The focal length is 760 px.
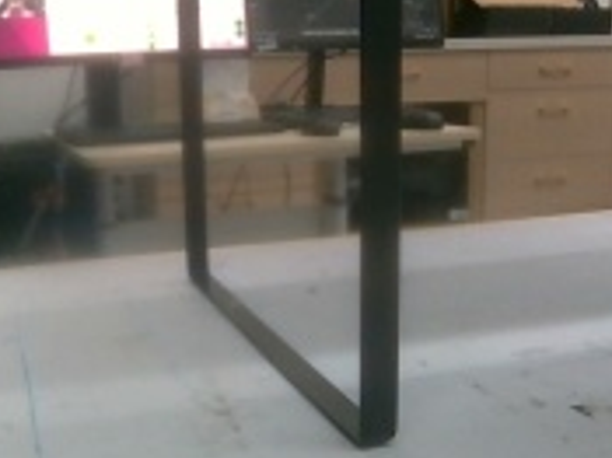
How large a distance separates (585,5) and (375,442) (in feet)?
10.469

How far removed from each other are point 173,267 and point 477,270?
6.49 inches

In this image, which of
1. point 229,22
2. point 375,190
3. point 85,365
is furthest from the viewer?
point 229,22

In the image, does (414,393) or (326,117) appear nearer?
(414,393)

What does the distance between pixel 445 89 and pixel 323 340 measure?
259.1 cm

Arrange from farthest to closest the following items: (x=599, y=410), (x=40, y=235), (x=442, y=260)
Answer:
(x=40, y=235), (x=442, y=260), (x=599, y=410)

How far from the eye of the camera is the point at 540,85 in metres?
2.758

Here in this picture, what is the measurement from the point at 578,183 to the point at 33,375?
2.751 m

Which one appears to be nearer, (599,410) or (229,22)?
(599,410)

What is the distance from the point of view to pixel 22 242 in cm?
273.3

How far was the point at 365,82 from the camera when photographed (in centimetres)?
21.0

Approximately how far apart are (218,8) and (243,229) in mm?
477

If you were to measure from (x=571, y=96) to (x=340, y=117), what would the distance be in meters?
1.377

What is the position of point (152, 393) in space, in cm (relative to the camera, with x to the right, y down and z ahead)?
(-5.5, 5.8, 26.4)

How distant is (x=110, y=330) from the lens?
324 mm

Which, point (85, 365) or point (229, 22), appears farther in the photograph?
point (229, 22)

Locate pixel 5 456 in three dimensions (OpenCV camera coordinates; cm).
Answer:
(-8.9, 6.7, 21.7)

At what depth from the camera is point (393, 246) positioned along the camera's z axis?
0.714 feet

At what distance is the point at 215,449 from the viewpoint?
0.228 m

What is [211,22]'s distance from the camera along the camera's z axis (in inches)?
62.99

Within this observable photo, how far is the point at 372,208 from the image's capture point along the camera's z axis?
215mm

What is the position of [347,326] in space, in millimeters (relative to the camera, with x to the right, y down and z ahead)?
(16, 42, 337)

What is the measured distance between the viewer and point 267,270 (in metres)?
0.422
